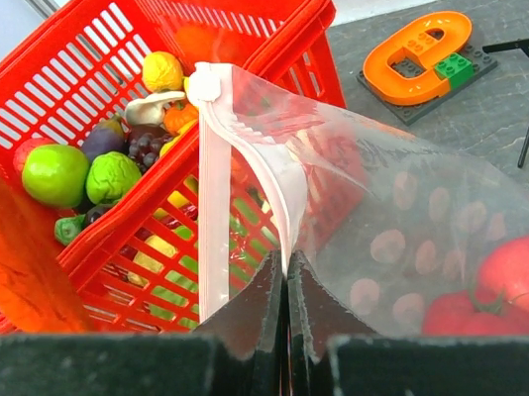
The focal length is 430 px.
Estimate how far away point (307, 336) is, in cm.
7.6
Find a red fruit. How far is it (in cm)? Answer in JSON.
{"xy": [19, 158], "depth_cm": 53.7}
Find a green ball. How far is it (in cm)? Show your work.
Location: (54, 173)
Edge pixels: (48, 205), (60, 145)
Size in the image = sqrt((60 - 48)^2 + (205 - 145)^2) = 61 px
Actual size ≈ 7.3 cm
Distance from the camera = focal length * actual size / size in the image = 430 * 7.3 / 61 = 51.5 cm
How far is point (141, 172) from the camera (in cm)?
55.4
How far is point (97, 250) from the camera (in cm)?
25.8
